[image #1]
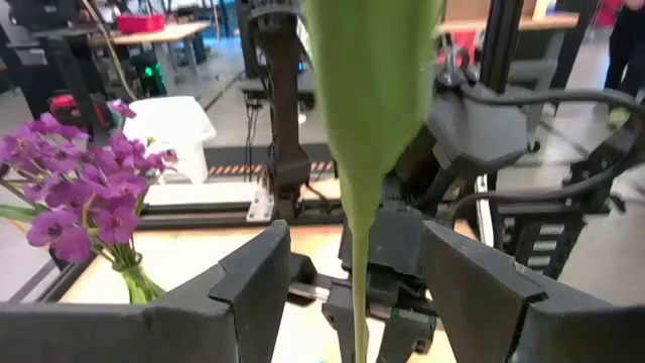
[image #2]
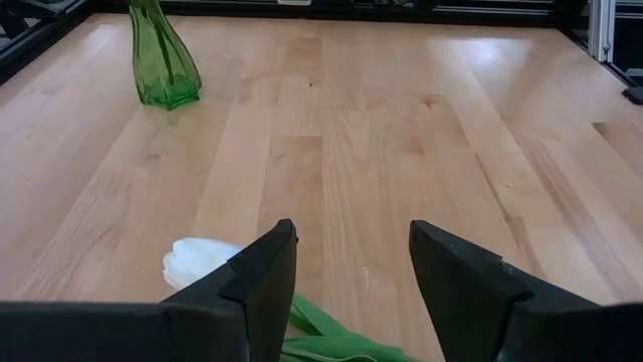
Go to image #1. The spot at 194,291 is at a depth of 6.3 cm.
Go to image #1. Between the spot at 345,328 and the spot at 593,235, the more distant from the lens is the spot at 593,235.
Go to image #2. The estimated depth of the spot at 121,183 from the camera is 26.1 cm.
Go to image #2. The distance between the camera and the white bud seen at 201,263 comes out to 15.8 cm.
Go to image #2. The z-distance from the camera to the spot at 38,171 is 26.7 cm.
